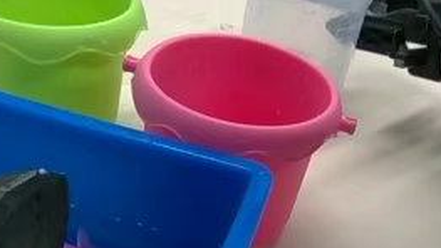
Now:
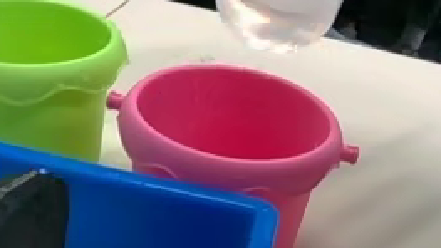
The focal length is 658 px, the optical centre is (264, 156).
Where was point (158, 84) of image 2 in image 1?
[171, 51]
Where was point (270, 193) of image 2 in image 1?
[268, 157]
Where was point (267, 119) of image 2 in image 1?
[275, 89]
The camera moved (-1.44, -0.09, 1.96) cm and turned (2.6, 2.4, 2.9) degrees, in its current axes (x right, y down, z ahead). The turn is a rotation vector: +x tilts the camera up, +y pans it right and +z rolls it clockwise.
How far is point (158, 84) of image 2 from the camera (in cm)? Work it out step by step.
In image 1: (171, 51)
Lens distortion: small
Corrected for the turn = (171, 51) rotated by (-2.6, -2.4, -2.9) degrees = (139, 86)
Shift in x = 139 − 158 = -19 px
Pixels from centre = 139 − 264 = -125 px
Depth = (focal length × move right − pixels from centre × move ahead) / shift = (658 × (-1.44) − (-125) × 1.96) / (-19) = (-947.52 − (-245)) / (-19) = -702.52 / (-19) = 37.0 cm
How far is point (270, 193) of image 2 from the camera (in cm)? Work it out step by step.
In image 1: (268, 157)
Lens distortion: small
Corrected for the turn = (268, 157) rotated by (-2.6, -2.4, -2.9) degrees = (241, 187)
Shift in x = 241 − 270 = -29 px
Pixels from centre = 241 − 264 = -23 px
Depth = (focal length × move right − pixels from centre × move ahead) / shift = (658 × (-1.44) − (-23) × 1.96) / (-29) = (-947.52 − (-45.08)) / (-29) = -902.44 / (-29) = 31.1 cm
